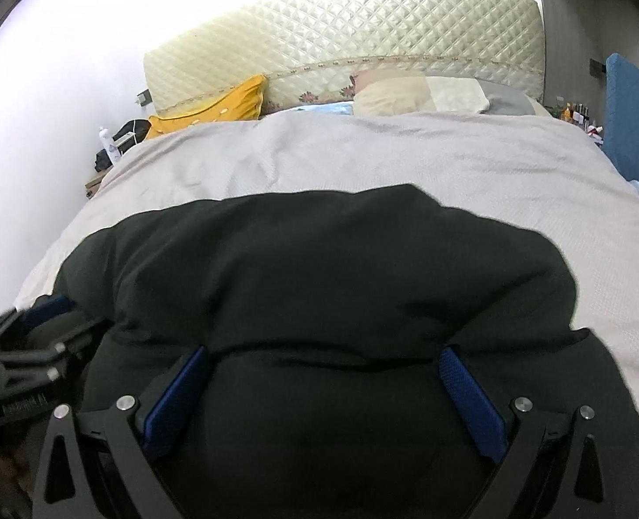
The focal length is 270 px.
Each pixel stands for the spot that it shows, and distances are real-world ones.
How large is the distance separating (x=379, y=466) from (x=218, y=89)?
1.281 meters

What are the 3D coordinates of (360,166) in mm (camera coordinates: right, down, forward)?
(70, -161, 445)

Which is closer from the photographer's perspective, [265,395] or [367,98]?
[265,395]

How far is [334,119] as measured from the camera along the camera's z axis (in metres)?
0.590

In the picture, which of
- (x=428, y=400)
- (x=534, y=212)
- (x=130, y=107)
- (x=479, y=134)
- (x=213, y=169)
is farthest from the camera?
(x=130, y=107)

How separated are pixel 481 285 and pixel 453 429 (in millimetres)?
58

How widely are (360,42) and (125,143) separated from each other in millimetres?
1230

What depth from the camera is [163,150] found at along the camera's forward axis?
0.756m

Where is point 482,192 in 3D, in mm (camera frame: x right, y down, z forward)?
(234, -98, 330)

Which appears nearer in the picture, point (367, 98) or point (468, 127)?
point (468, 127)

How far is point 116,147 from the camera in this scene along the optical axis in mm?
947

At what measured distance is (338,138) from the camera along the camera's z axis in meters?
0.533

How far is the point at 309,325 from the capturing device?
3.91 inches

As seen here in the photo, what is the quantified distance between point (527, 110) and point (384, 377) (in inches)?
33.61

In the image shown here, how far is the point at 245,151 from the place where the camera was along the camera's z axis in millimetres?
569

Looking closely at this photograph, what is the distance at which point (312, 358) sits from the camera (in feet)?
0.317

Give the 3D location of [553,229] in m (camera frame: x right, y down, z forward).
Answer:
(0.304, -0.043, 0.252)

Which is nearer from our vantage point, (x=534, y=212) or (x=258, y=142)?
(x=534, y=212)

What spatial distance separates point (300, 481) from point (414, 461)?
3.7cm

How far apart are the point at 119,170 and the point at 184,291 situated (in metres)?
1.052

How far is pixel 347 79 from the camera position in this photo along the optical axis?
2.812 ft

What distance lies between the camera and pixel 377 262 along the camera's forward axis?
0.340 feet

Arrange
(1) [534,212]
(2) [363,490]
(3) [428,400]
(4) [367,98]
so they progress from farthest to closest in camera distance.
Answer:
(4) [367,98], (1) [534,212], (3) [428,400], (2) [363,490]
